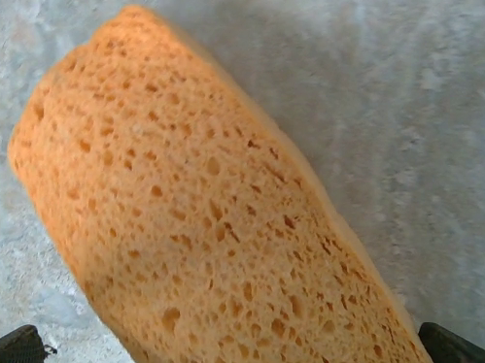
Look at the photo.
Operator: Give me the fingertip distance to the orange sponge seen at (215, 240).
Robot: 2.9cm
